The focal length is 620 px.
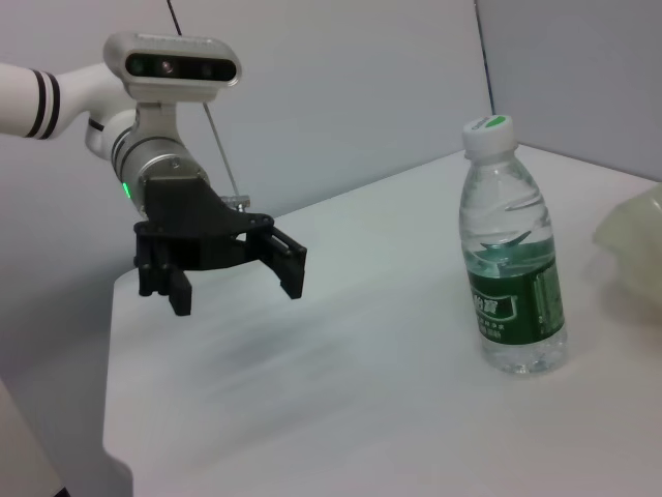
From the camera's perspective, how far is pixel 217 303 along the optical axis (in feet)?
2.228

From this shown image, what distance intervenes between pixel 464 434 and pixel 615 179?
42.9 centimetres

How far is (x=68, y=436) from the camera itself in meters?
0.914

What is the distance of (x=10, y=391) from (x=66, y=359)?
3.11 inches

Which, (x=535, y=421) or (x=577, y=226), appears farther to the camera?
(x=577, y=226)

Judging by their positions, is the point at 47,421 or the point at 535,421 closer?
the point at 535,421

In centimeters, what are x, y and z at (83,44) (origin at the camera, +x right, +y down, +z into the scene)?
(-30.7, -24.8, 76.2)

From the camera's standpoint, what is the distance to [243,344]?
58.4 cm

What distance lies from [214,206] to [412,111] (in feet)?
1.823

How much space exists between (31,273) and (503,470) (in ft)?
2.207

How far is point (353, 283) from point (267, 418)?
20.6 centimetres

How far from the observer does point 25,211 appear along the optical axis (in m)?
0.790

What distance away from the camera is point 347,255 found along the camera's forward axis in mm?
709

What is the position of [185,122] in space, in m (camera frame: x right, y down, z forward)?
(-0.201, -0.168, 0.832)

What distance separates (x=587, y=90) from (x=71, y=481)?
2.910ft

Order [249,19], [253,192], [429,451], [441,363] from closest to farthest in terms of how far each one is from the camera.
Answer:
1. [429,451]
2. [441,363]
3. [249,19]
4. [253,192]

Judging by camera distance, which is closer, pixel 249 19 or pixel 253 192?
pixel 249 19

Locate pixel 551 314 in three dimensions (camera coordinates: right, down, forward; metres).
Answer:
(0.143, 0.043, 0.423)

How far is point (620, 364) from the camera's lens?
42.8 centimetres

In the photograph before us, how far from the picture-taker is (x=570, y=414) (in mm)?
398

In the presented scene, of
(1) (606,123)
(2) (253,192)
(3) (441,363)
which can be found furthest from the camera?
(2) (253,192)

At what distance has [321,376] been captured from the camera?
0.506m

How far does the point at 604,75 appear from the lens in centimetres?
68.6
